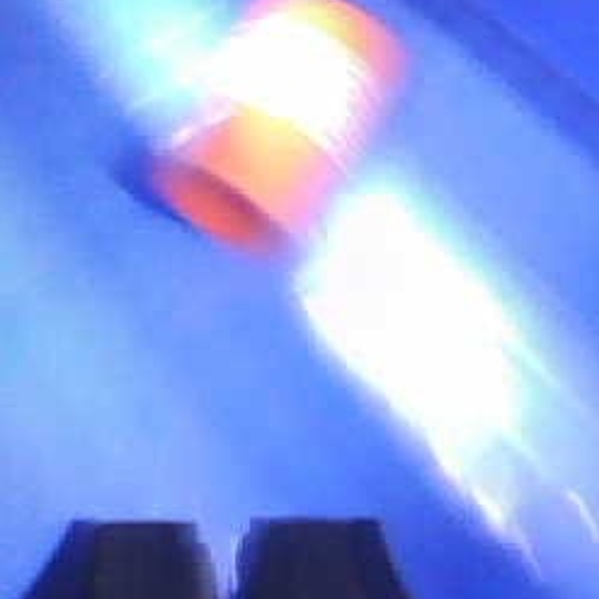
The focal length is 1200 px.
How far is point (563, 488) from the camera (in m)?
0.36
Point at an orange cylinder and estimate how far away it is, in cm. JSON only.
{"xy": [304, 78], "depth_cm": 41.4}
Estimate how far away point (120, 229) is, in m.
0.43
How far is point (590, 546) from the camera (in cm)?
35.0
